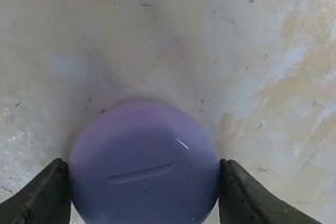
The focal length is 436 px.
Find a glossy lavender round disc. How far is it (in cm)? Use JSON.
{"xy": [141, 147], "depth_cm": 13.1}
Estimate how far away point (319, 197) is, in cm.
15.9
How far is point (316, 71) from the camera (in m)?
0.145
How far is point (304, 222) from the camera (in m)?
0.093
